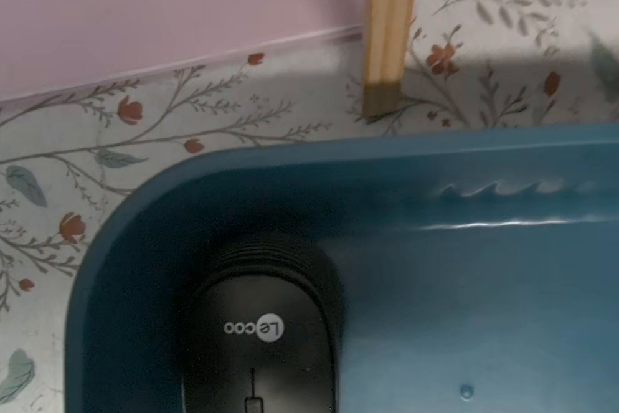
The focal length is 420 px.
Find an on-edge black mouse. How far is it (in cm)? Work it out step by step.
Location: (262, 318)
Edge pixels: (183, 370), (337, 370)
Size in the image = 337 − 183 = 154 px
True size ≈ 5.4 cm
Distance from the camera = focal length × true size / size in the image = 420 × 5.4 / 154 = 14.7 cm
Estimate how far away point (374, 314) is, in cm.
17.3
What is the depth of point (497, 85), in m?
0.177
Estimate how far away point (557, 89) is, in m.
0.176
